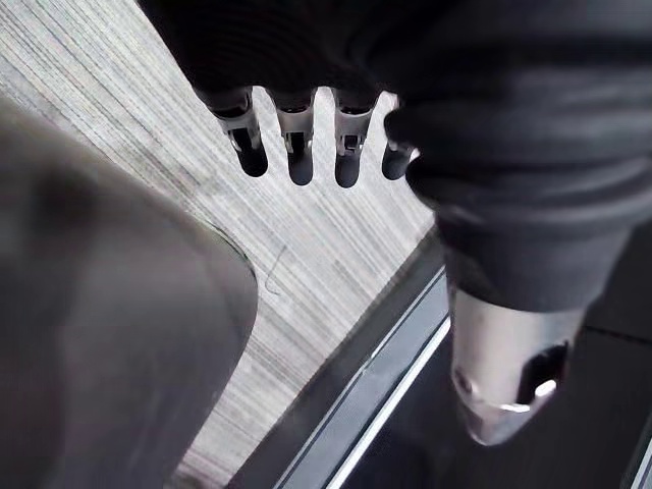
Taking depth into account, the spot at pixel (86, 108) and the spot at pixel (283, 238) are 38.3 centimetres apart.
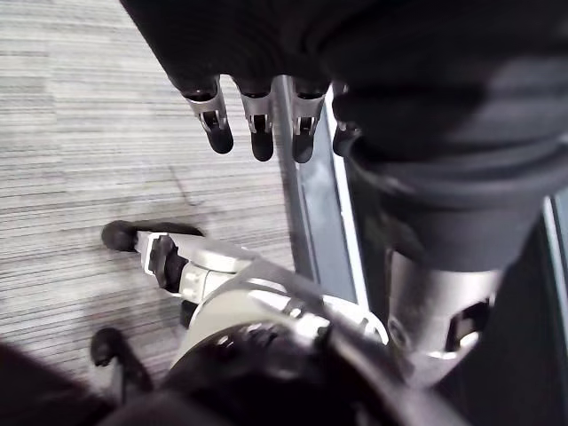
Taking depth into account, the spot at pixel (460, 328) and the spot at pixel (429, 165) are 5.5 centimetres apart.
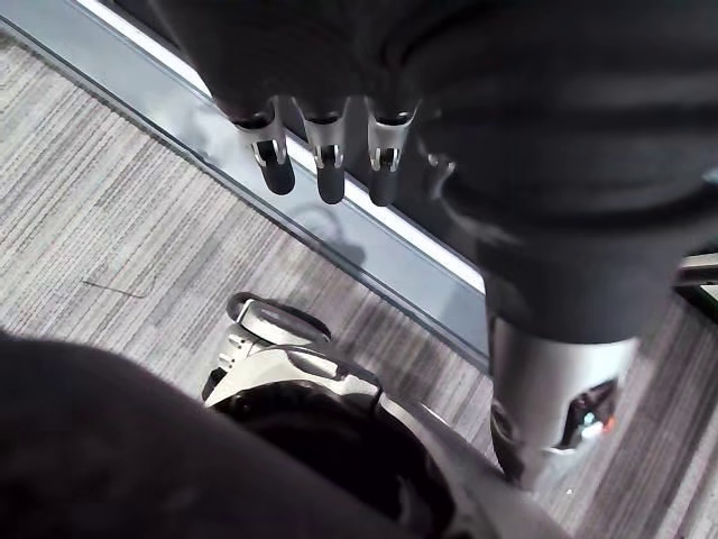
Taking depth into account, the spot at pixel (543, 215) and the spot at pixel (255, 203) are 48.0 centimetres apart.
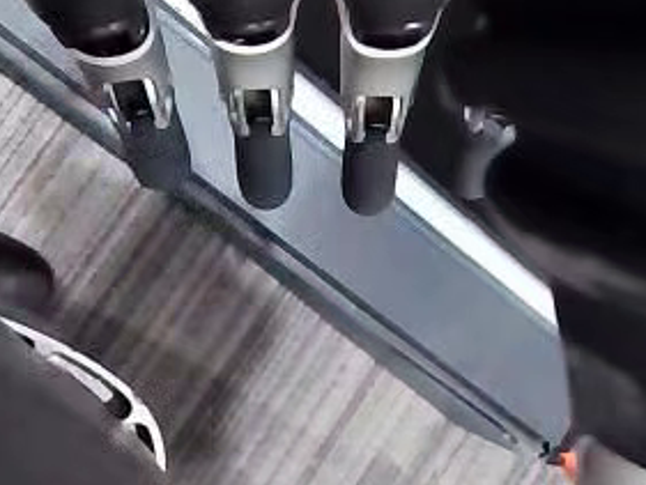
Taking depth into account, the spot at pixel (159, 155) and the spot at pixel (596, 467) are 12.5 centimetres apart.
